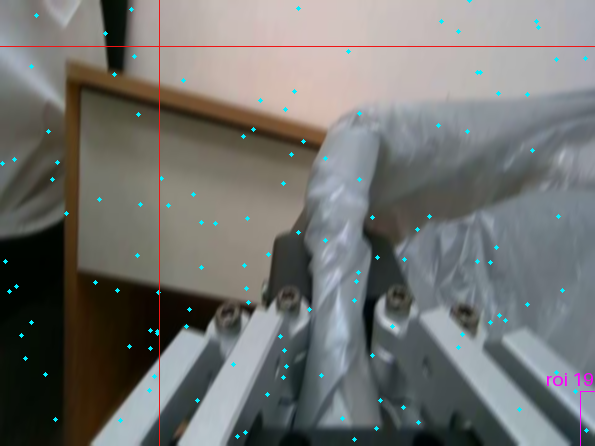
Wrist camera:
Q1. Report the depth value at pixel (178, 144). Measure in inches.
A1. 12.0 in.

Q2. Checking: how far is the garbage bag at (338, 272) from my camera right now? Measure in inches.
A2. 4.1 in.

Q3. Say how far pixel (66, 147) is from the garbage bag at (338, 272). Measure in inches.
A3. 12.6 in.

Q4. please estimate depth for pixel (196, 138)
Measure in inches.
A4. 12.0 in.

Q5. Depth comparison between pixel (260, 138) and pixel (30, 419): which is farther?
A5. Pixel (30, 419).

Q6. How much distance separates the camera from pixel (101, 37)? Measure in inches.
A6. 19.6 in.

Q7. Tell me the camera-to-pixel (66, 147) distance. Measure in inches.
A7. 11.8 in.

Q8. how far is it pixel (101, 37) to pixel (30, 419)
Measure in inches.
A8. 17.7 in.

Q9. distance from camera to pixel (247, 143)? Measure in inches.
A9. 12.2 in.

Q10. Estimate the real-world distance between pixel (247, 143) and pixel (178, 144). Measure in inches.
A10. 2.7 in.

